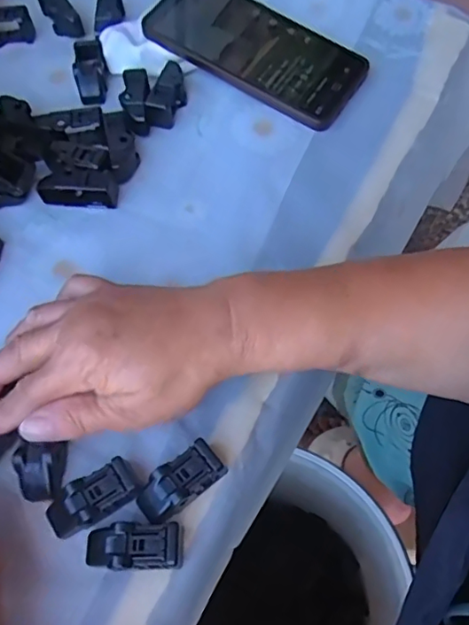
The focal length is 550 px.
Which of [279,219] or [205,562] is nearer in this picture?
[205,562]

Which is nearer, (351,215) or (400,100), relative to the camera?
(351,215)

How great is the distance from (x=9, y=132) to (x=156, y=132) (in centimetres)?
10.1

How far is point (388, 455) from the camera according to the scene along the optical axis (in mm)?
420

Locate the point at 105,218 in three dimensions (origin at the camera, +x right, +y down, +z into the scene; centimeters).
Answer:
(-8.9, -6.4, 39.4)

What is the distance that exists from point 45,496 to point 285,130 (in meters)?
0.298

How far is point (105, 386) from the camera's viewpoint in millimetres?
279

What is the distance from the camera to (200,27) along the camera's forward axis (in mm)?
446

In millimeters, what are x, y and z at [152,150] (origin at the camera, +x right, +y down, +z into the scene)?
(-60, -118, 422)

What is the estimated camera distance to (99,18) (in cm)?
45.9

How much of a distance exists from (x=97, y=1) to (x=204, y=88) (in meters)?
0.115

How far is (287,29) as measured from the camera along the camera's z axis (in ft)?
1.480

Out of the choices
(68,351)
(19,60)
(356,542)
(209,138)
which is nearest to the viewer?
(68,351)

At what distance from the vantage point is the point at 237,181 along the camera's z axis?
396mm

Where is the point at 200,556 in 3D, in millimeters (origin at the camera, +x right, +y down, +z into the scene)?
(-18, 131, 287)

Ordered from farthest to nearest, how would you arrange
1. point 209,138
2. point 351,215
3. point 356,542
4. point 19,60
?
point 356,542
point 19,60
point 209,138
point 351,215

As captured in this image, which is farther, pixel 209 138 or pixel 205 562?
pixel 209 138

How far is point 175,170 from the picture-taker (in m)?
0.412

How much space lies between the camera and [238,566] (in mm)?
619

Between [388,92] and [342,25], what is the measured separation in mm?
83

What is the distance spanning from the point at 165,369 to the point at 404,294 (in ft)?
0.430

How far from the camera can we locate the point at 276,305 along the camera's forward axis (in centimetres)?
29.3

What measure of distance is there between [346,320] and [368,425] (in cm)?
15.7
